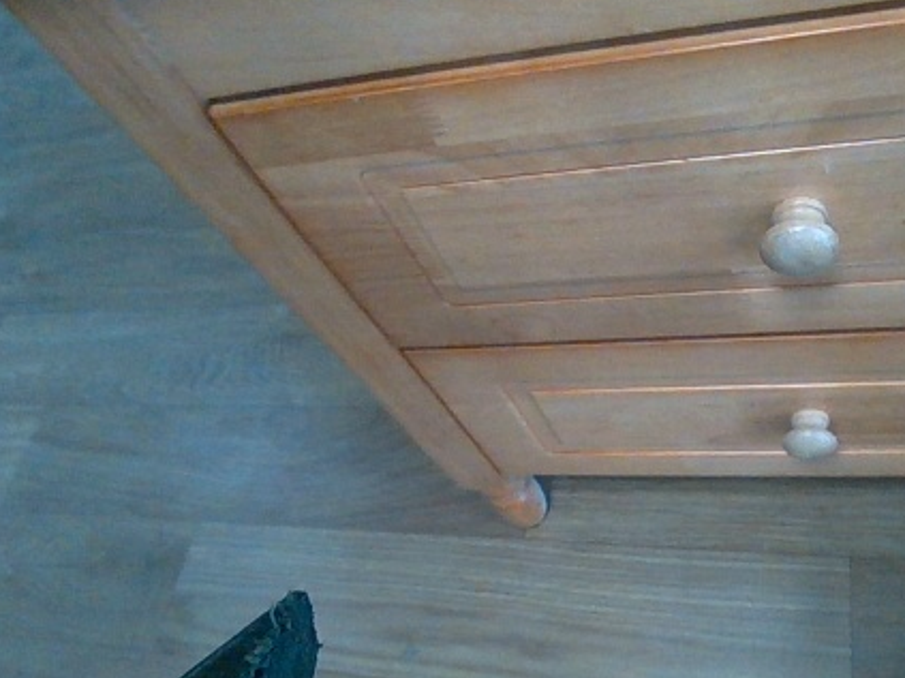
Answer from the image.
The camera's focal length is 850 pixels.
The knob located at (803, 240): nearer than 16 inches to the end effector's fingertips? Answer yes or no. Yes
